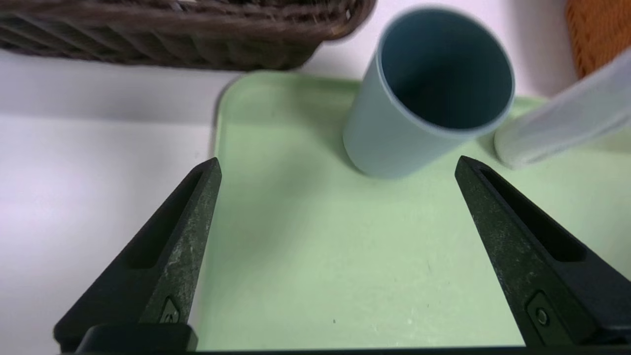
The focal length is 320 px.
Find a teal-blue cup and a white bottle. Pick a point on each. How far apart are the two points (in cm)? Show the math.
Teal-blue cup: at (419, 98), depth ≈ 23.1 cm
White bottle: at (557, 127), depth ≈ 21.1 cm
Offset across the image ≈ 8.9 cm
Depth offset = 23.1 - 21.1 = 2.0 cm
Distance = sqrt(offset across the image^2 + depth offset^2) = sqrt(8.9^2 + 2.0^2) = 9.1 cm
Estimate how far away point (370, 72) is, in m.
0.158
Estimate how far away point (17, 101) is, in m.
0.237
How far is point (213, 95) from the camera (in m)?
0.253
